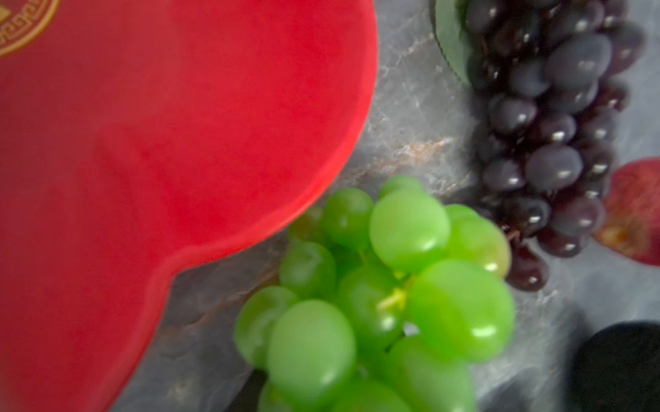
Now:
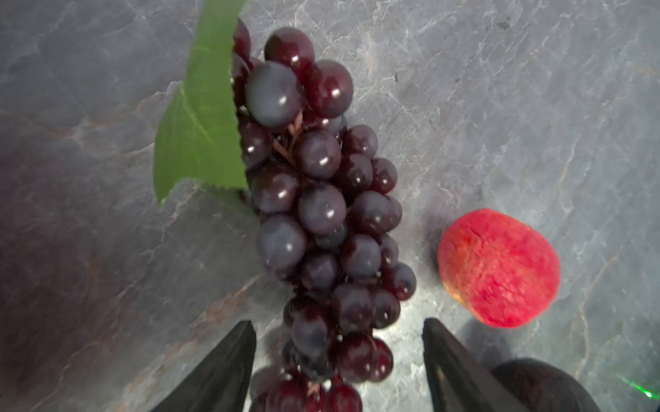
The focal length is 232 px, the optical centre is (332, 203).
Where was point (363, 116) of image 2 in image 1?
hidden
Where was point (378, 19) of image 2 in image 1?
out of view
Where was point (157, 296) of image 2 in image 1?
[380, 110]
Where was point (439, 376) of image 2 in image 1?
on the gripper
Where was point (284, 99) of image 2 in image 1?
out of view
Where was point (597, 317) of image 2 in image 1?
out of view
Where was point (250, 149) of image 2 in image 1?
out of view
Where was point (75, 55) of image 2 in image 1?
out of view
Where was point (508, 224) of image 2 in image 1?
out of view
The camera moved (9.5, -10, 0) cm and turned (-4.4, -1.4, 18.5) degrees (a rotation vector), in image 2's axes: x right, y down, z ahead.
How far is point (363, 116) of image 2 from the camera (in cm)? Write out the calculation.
Same point in image 1: hidden, so can't triangulate
Depth ≈ 14.4 cm
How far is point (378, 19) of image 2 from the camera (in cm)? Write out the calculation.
Same point in image 1: out of view, so can't triangulate
Depth ≈ 15.0 cm
